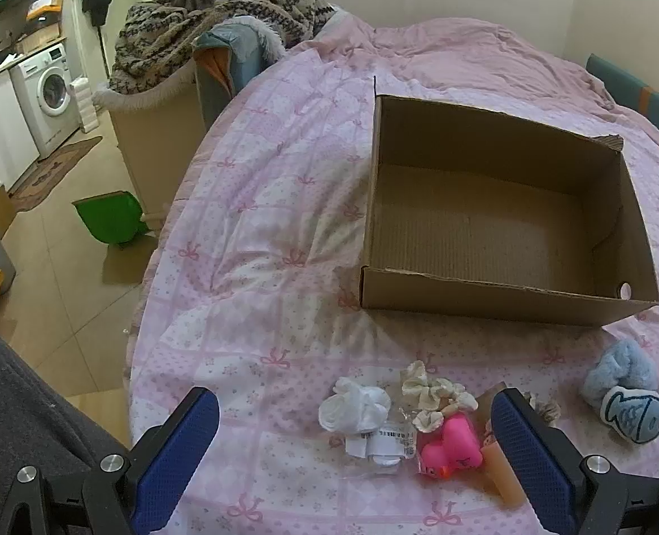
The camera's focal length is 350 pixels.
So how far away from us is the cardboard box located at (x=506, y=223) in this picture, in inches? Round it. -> 14 in.
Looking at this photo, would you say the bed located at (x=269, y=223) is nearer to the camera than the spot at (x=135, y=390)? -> No.
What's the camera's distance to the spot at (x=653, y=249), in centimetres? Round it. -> 37 cm.
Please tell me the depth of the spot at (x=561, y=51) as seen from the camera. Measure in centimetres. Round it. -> 133 cm.
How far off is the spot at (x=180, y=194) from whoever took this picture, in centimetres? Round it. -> 41 cm.
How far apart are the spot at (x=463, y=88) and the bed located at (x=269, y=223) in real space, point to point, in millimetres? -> 835 mm.
